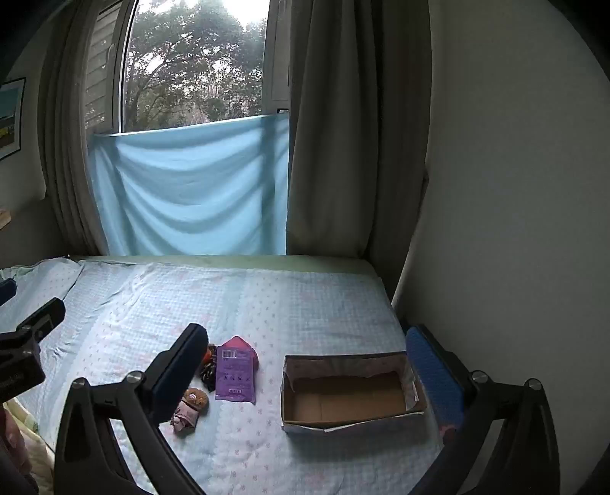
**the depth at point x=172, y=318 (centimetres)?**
70.9 centimetres.

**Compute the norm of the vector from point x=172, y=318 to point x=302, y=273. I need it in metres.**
0.539 metres.

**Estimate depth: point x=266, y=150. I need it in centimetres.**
101.5 centimetres.

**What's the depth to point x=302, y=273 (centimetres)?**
95.4 centimetres.

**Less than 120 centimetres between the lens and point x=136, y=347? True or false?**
True.

